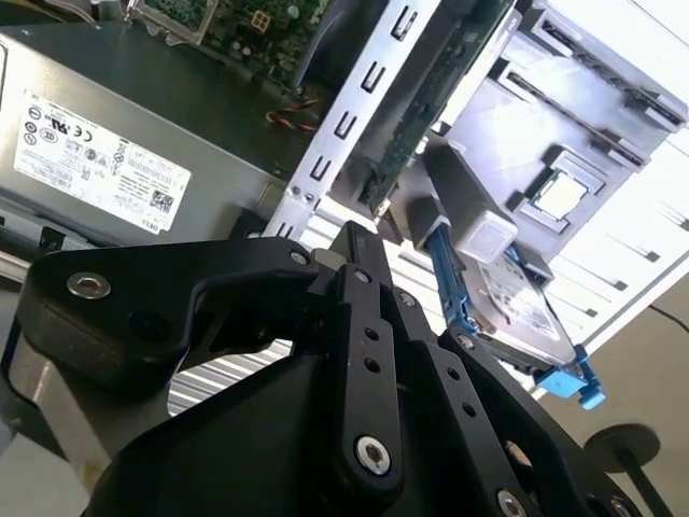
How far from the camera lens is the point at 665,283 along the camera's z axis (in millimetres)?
426

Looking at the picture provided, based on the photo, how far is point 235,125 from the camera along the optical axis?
23.4 cm

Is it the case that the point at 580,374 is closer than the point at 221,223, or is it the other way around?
the point at 221,223

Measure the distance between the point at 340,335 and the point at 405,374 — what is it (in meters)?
0.021

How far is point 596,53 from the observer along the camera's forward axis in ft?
1.008

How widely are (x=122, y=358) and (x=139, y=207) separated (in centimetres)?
17.5

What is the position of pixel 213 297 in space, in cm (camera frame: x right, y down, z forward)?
(-2.8, 0.9, 9.1)

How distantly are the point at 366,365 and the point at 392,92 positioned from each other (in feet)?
0.960

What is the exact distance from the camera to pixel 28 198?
21.6cm

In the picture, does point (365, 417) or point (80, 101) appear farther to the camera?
point (80, 101)

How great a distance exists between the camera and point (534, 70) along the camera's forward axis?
316mm

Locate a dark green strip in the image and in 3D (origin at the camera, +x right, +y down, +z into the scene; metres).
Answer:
(431, 97), at (0.058, -0.107, 0.283)

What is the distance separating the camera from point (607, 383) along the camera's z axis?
5.563 feet

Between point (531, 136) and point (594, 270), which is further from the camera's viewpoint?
point (594, 270)

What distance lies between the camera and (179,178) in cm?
20.9

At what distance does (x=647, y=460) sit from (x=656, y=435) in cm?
17.8

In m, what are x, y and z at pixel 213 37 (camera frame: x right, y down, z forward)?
(-0.093, -0.157, 0.301)

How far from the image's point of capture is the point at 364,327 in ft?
0.304
